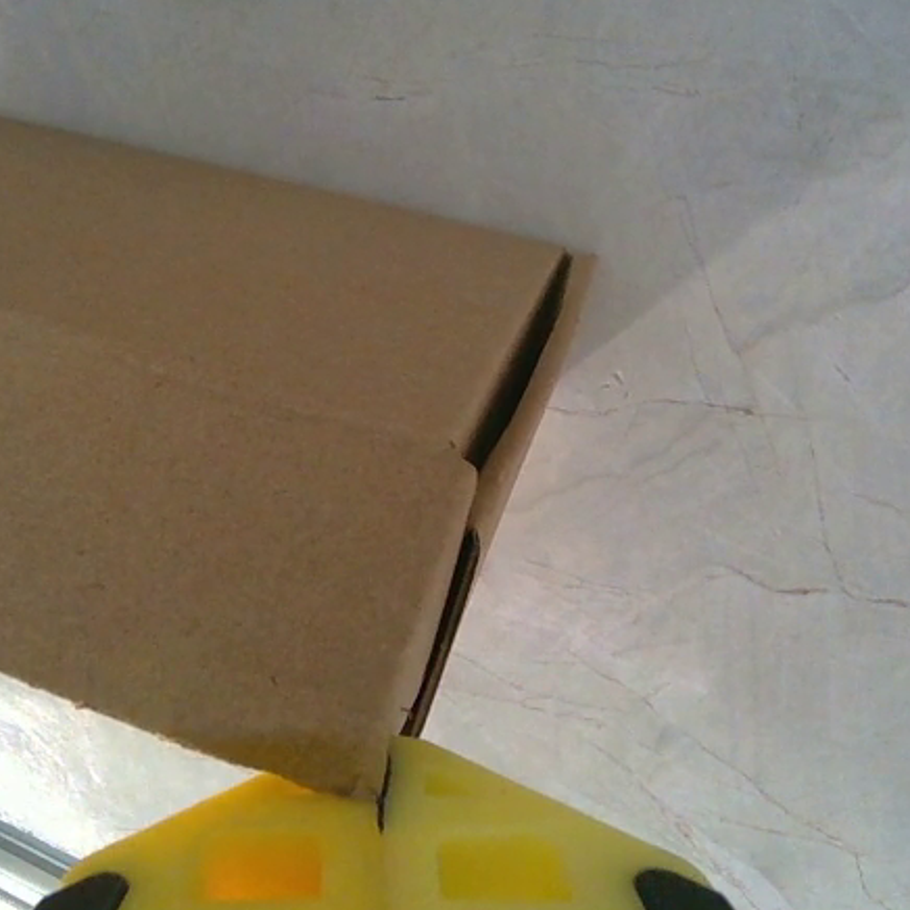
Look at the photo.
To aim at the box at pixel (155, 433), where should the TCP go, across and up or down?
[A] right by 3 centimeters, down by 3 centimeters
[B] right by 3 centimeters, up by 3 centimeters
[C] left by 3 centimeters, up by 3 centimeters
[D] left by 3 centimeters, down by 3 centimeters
[C] left by 3 centimeters, up by 3 centimeters

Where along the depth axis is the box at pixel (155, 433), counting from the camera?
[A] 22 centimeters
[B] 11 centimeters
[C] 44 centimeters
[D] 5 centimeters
[B] 11 centimeters

